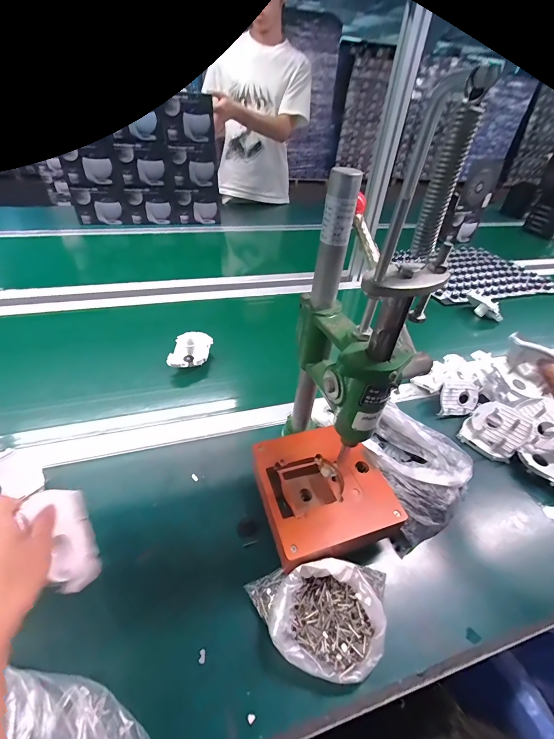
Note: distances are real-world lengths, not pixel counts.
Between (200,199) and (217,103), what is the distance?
0.969 feet

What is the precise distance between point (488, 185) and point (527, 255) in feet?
1.911

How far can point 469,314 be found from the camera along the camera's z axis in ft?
2.860

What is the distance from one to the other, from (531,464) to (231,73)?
4.966 feet

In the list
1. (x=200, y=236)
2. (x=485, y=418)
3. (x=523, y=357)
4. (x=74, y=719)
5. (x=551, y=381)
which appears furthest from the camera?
(x=200, y=236)

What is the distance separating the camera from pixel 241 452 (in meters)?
0.499

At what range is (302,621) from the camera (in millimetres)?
336

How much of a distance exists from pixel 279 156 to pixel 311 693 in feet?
5.199

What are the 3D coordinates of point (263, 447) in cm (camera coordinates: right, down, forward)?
(-1.9, 10.5, 43.9)

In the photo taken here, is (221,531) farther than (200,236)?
No

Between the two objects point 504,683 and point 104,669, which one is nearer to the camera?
point 104,669

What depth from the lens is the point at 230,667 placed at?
0.325 meters

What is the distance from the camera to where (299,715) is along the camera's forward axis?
30.0 cm

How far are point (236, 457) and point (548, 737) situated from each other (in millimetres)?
516

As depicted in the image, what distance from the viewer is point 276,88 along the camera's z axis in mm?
1206

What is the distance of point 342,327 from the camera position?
1.113 ft

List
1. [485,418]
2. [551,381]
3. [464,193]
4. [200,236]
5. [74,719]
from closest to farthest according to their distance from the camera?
[74,719]
[551,381]
[485,418]
[464,193]
[200,236]

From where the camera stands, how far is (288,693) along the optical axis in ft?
1.021

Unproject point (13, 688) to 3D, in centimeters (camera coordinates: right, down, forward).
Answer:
(-23.6, 28.6, 29.2)

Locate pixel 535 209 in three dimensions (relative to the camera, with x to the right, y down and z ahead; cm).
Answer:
(106.8, -66.2, 134.7)

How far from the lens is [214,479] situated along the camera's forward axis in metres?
0.472

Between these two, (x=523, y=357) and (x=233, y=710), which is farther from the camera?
(x=523, y=357)

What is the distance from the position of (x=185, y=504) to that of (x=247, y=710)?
21.7cm
